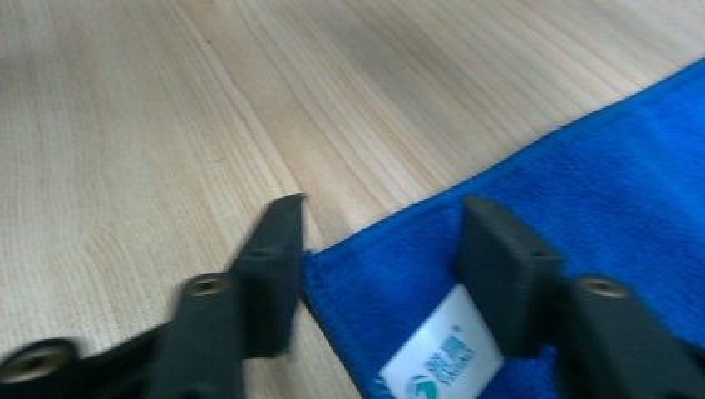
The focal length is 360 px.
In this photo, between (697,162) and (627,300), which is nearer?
(627,300)

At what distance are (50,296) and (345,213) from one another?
0.09 metres

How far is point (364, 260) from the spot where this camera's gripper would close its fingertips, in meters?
0.01

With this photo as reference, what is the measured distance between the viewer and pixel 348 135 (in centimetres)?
13.5

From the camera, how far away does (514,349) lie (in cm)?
7.2

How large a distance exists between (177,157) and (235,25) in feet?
0.24

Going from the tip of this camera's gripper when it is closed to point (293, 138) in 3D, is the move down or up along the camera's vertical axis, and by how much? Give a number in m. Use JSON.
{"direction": "up", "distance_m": 0.029}

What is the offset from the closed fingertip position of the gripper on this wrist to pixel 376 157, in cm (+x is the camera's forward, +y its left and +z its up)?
(1.8, 0.0, 2.2)

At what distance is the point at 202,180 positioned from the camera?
12.5 centimetres

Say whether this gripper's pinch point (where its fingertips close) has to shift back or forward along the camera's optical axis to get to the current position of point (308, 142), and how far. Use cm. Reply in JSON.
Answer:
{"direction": "forward", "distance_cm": 2.1}

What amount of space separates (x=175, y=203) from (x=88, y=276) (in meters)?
0.03

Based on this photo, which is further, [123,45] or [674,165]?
[123,45]

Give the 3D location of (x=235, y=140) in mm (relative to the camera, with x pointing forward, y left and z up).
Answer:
(133, 43, 22)

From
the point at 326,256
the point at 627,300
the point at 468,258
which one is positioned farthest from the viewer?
the point at 326,256

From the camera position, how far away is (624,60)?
156 millimetres

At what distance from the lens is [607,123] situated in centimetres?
13.6

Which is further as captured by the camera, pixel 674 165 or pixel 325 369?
pixel 674 165

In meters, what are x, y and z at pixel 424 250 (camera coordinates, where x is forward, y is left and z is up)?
(0.112, -0.023, -0.016)

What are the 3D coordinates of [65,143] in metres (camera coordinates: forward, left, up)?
(0.132, 0.105, 0.020)

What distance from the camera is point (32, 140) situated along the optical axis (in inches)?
5.21

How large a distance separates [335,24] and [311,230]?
103 millimetres

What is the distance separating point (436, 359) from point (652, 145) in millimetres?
113

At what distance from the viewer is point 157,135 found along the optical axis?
5.28 inches

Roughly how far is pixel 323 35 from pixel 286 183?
0.256 feet

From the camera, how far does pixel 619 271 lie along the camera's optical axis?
0.355ft

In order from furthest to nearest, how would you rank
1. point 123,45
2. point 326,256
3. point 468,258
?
point 123,45
point 326,256
point 468,258

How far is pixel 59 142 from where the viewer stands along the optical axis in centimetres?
13.2
